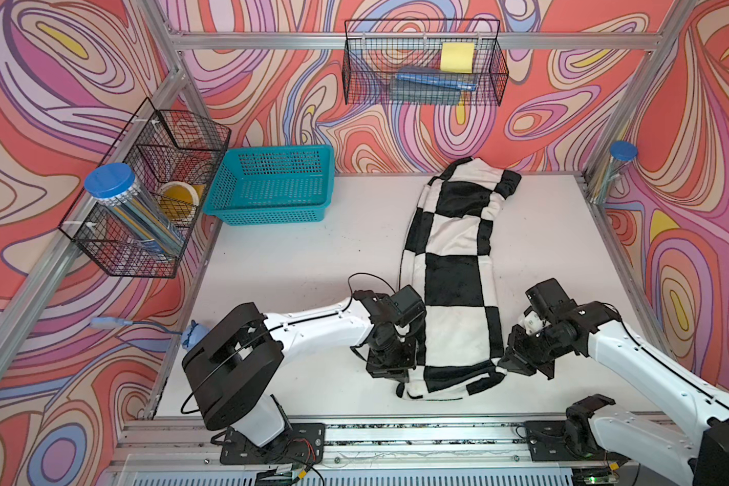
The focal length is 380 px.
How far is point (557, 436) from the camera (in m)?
0.75
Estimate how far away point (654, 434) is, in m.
0.54
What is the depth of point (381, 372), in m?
0.73
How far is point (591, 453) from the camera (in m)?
0.69
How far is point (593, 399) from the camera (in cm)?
68.9
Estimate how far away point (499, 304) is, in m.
0.94
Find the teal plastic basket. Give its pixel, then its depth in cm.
(300, 188), 119.4 cm
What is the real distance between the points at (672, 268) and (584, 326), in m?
0.49
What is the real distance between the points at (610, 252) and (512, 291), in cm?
33.0
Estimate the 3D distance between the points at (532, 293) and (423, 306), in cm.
20.8
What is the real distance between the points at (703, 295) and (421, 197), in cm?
71.4
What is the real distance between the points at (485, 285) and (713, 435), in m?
0.57
